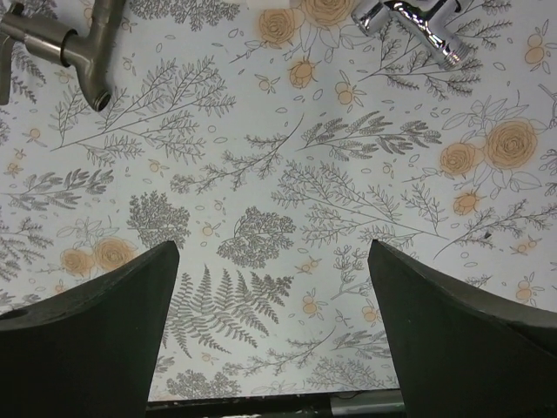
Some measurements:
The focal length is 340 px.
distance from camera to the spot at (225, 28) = 10.1 inches
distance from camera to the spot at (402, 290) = 4.4 inches
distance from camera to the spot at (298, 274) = 12.5 inches
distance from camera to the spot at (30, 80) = 11.0 inches
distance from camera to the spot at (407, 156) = 10.9 inches
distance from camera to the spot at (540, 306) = 12.2 inches
